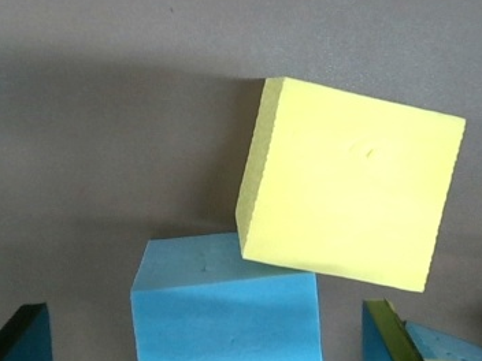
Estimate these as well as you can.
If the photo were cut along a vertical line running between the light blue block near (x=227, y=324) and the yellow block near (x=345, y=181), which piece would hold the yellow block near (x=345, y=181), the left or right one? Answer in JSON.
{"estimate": "right"}

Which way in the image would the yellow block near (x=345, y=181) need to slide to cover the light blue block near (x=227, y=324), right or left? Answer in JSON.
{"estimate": "left"}

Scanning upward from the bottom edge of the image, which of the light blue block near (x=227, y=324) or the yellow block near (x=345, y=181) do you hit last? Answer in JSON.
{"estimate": "the yellow block"}

